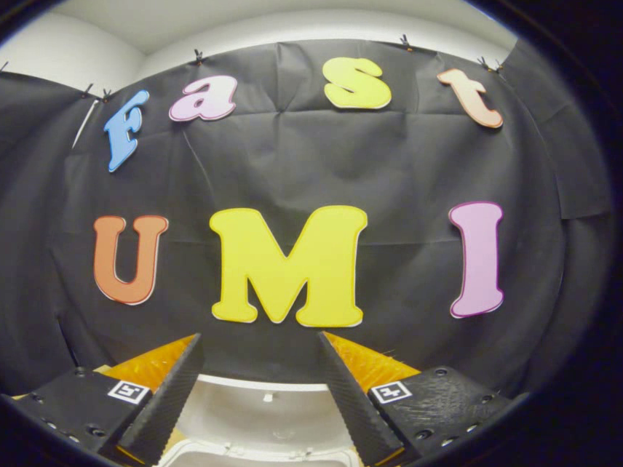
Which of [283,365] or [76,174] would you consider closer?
[283,365]

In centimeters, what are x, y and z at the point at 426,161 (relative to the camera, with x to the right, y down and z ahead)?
(29.7, -19.6, 50.3)

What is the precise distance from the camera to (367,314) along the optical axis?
1.593ft

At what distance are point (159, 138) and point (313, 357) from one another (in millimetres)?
833

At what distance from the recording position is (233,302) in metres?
0.507

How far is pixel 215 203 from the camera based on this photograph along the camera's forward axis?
1.710ft

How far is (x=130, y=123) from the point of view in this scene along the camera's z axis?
564 mm

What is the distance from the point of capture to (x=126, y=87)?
0.585 meters

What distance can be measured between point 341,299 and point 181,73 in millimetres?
1013

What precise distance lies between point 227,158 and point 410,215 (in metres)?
0.468

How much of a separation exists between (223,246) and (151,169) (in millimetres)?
369

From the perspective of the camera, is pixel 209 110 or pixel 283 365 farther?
pixel 209 110

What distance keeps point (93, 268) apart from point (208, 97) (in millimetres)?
758

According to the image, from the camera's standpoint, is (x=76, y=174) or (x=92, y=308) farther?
(x=76, y=174)

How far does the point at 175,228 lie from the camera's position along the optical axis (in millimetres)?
528

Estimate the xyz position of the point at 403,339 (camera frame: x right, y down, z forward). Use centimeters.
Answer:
(23.2, 27.7, 46.8)

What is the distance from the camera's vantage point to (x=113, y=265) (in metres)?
0.515

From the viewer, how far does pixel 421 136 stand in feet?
1.661

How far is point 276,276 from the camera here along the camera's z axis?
50.3 cm

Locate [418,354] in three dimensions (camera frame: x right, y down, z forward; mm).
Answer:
(287, 333, 460)

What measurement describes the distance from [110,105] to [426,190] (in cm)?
127.1
